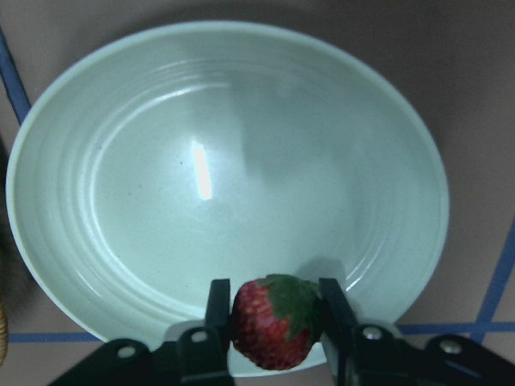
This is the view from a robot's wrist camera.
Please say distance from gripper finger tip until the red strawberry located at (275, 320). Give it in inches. My estimate: 0.9 inches.
